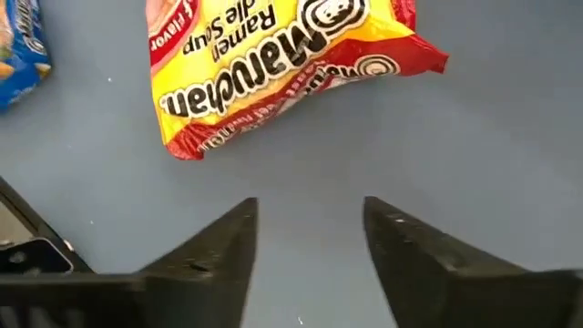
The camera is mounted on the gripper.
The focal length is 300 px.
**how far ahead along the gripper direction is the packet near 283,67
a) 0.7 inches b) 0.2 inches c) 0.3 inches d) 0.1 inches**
a

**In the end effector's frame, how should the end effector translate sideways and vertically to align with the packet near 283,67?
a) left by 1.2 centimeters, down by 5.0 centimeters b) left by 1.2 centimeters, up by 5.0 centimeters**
b

